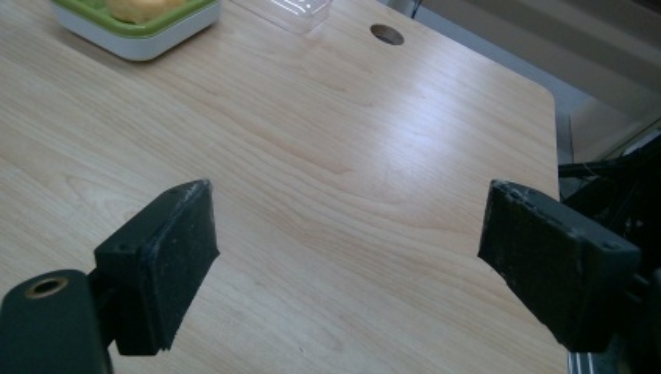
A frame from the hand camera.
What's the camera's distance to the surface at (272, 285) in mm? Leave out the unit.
204
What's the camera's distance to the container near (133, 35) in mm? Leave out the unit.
264
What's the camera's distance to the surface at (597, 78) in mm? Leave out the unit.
1230
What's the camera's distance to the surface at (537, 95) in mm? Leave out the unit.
443
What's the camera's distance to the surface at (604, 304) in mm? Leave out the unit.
66
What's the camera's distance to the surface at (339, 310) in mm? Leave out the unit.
206
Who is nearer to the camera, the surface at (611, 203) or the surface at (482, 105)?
surface at (482, 105)
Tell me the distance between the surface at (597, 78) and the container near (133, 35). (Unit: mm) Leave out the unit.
1515
